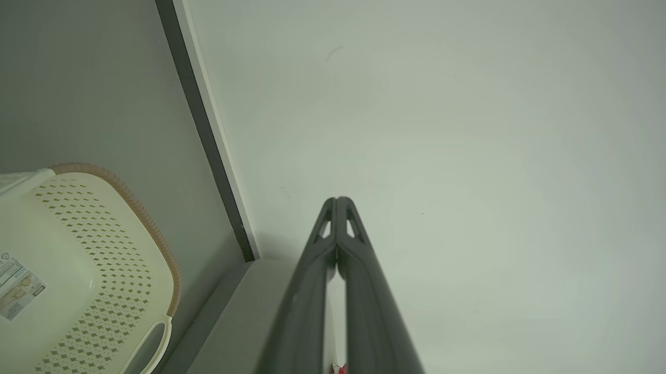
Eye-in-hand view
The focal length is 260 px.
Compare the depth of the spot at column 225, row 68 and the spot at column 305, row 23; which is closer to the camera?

I'd say the spot at column 305, row 23.

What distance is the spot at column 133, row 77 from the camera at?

Estimated at 44.0 centimeters.

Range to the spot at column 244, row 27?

Its depth is about 46.1 centimeters.

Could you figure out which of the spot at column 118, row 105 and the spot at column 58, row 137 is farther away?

I'd go with the spot at column 118, row 105.

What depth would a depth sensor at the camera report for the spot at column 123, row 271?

37.6 centimeters.

